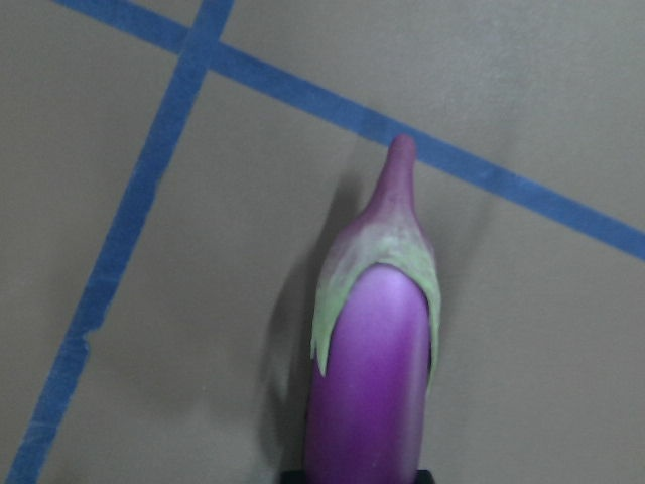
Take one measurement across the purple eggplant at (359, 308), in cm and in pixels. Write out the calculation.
True size: about 3.5 cm
Endpoints: (315, 306), (438, 314)
Size in pixels = sqrt((438 - 315)^2 + (314 - 306)^2) = 123 px
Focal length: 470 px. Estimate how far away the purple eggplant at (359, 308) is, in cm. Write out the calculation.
Depth = focal length * true size / size in pixels = 470 * 3.5 / 123 = 13.4 cm
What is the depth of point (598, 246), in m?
0.18
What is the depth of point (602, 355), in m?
0.18
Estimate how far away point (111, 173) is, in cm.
15.8
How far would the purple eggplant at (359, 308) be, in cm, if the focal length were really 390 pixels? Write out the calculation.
Depth = focal length * true size / size in pixels = 390 * 3.5 / 123 = 11.1 cm
